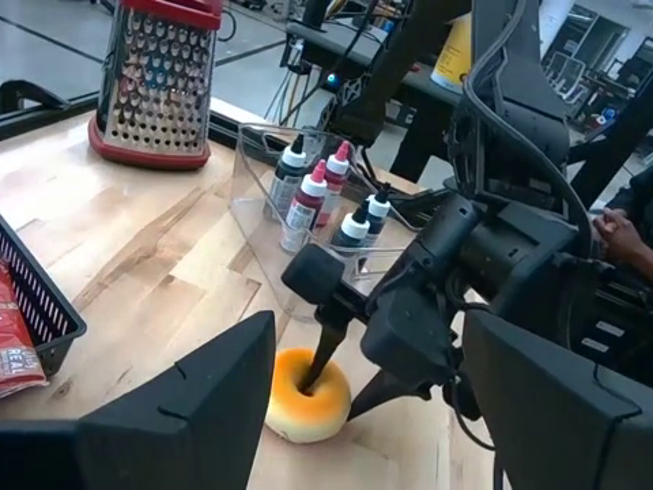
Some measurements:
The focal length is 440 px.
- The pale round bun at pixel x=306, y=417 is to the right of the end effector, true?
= No.
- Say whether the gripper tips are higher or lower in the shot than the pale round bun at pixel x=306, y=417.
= Higher.
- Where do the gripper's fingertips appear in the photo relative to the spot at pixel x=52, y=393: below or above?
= Above.
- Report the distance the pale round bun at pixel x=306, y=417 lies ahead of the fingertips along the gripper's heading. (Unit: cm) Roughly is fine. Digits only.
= 18
